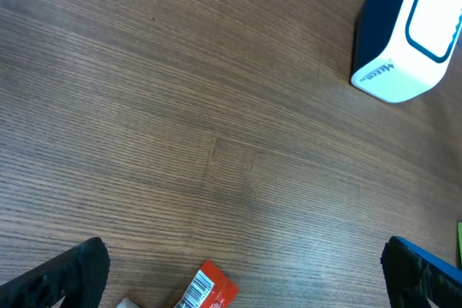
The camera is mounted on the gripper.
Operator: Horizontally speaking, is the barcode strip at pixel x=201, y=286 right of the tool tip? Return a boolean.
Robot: False
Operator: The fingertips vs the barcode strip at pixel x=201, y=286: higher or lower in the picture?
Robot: The fingertips are higher in the picture.
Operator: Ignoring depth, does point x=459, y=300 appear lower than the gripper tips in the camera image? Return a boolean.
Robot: True.
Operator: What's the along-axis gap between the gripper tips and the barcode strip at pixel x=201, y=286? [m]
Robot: The barcode strip at pixel x=201, y=286: 0.065 metres.
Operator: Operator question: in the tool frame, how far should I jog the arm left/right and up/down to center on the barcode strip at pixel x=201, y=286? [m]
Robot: Go 0.032 metres to the left and 0.099 metres down.
